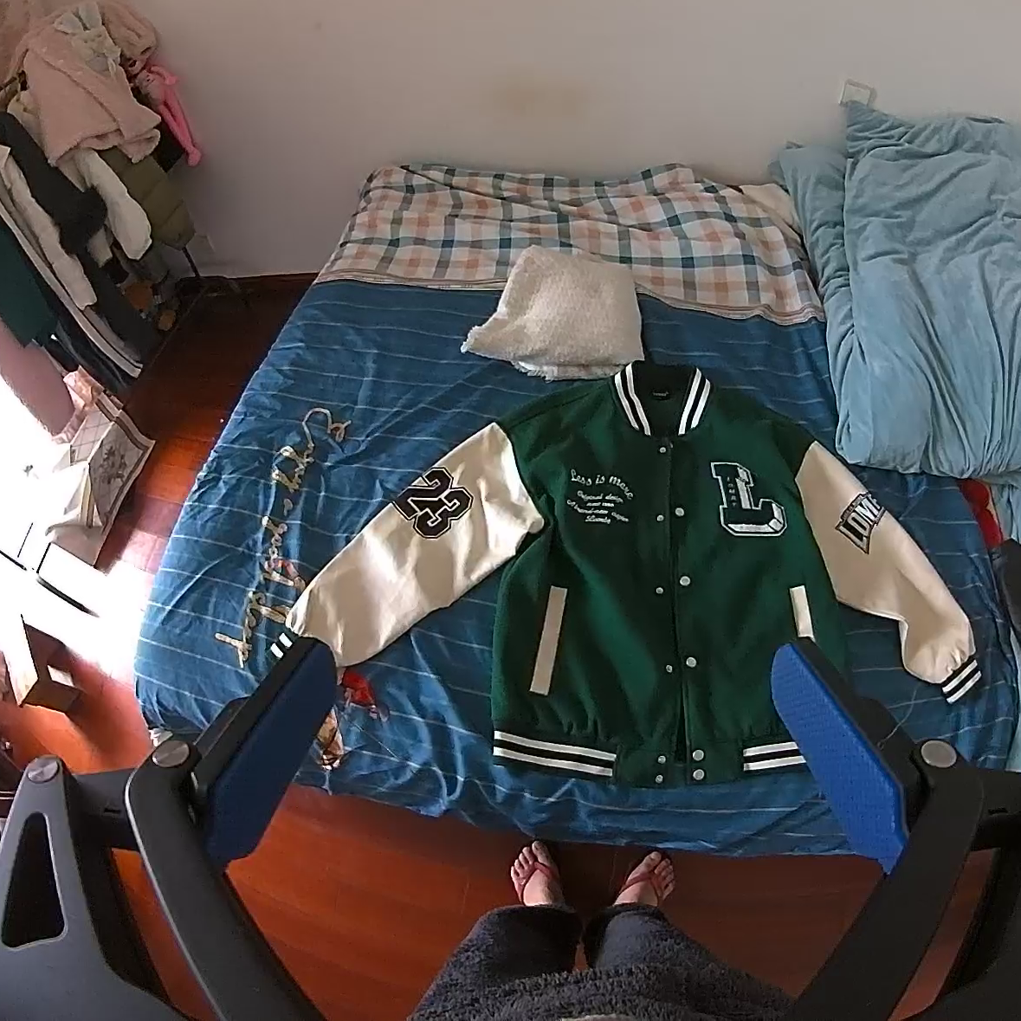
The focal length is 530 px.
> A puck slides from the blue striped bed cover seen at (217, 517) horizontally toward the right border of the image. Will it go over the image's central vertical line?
yes
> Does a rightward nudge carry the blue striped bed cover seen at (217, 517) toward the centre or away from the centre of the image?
toward the centre
